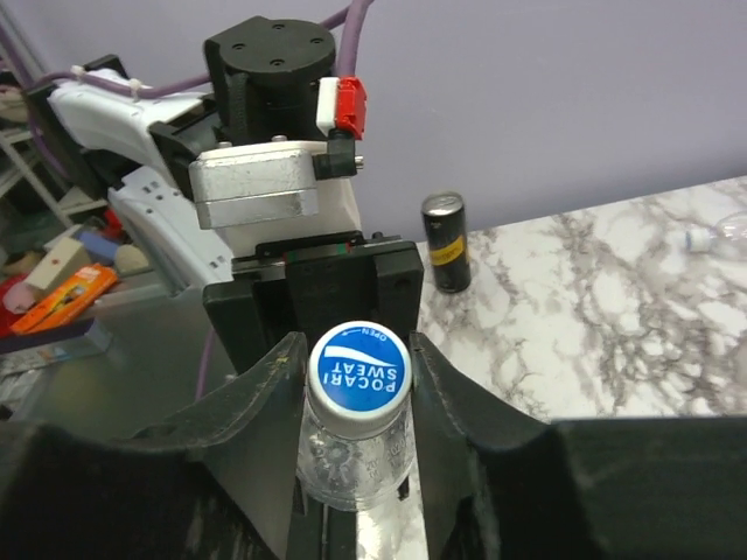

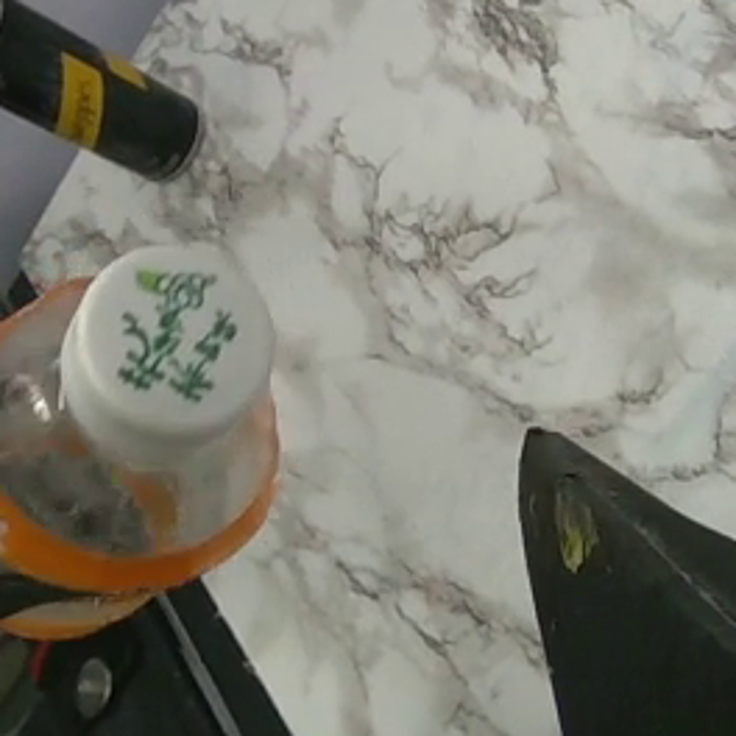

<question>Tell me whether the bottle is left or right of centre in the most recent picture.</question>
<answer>Left</answer>
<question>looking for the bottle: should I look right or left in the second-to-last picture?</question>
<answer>Right</answer>
